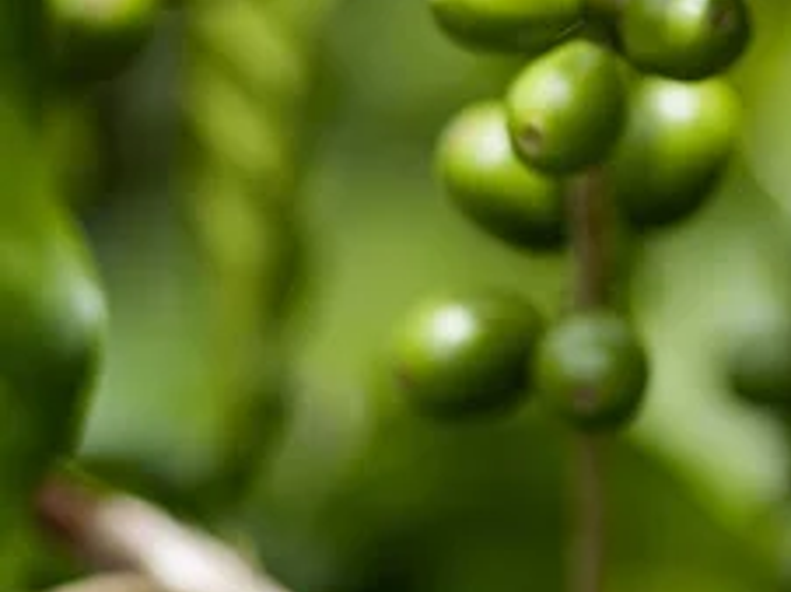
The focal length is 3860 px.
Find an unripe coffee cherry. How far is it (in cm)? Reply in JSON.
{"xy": [673, 148], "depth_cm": 40.0}
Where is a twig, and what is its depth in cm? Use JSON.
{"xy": [589, 443], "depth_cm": 42.4}
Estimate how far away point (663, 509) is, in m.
0.576
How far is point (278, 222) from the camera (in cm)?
54.4
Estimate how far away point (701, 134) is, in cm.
40.1
